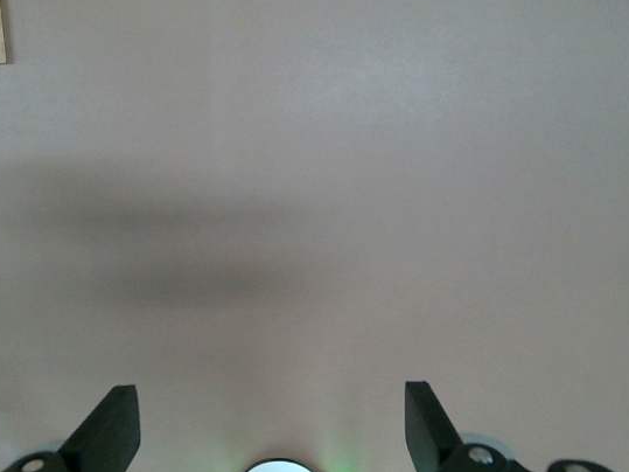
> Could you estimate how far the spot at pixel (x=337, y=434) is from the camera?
About 0.714 m
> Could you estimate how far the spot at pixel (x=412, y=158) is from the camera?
About 0.616 m
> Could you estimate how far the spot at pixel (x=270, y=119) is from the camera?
About 0.604 m
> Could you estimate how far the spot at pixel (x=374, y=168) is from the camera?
About 0.619 m
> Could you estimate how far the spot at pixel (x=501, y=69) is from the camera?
About 0.590 m
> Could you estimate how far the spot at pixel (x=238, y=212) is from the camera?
About 0.633 m
